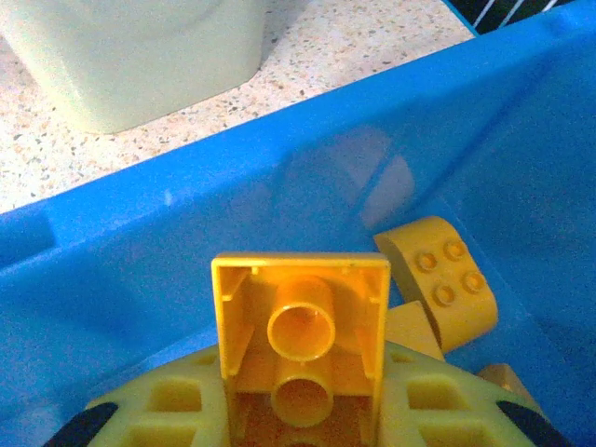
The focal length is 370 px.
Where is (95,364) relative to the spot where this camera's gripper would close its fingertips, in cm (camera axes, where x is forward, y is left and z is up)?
(2.4, 6.8, -1.0)

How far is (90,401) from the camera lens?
0.06 meters

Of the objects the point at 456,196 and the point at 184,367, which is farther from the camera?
the point at 456,196

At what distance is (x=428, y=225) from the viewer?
6.83 inches

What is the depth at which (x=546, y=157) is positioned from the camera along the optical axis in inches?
5.53

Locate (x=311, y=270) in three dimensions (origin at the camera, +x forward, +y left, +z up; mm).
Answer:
(74, -2, -9)

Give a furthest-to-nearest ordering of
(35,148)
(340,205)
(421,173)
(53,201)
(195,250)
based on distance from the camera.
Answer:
(35,148) > (421,173) > (340,205) > (195,250) > (53,201)

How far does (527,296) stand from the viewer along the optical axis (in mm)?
173

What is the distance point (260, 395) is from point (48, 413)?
96 mm

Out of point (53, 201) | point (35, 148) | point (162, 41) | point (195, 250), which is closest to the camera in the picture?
point (53, 201)

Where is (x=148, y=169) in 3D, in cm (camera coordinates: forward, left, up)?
(6.5, 2.7, 1.0)

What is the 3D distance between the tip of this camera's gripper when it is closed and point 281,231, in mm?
37

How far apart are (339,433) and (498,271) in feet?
0.47

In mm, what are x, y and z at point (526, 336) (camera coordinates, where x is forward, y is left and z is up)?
(173, -109, -52)

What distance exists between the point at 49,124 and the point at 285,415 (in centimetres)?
19.6

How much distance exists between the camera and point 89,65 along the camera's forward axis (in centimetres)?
15.0

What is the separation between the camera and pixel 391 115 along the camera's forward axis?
0.08 metres

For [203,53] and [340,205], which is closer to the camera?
[340,205]

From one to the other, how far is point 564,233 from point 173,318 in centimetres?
15.4

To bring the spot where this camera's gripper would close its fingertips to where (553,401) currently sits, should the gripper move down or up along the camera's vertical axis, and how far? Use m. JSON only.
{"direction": "down", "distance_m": 0.044}

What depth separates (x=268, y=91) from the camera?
0.22 m

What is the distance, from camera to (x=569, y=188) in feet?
0.45

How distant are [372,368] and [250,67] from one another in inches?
7.43

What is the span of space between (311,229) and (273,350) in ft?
0.17

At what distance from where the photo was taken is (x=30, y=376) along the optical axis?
96 millimetres

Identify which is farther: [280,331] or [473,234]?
[473,234]

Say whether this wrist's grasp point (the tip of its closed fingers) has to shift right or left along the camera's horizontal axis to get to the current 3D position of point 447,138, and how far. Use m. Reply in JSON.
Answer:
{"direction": "right", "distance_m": 0.047}
